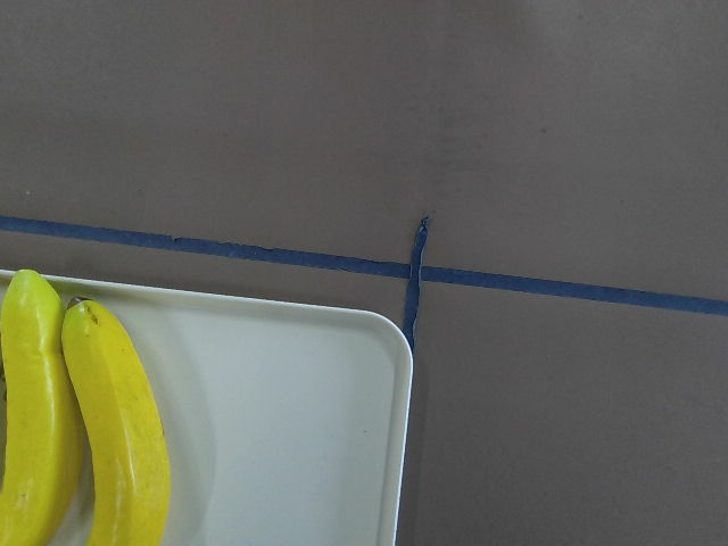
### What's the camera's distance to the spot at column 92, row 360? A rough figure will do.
315 millimeters

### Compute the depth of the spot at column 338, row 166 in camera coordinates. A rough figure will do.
369 millimeters

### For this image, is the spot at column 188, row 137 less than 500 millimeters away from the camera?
yep

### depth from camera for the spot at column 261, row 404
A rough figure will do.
342 millimeters

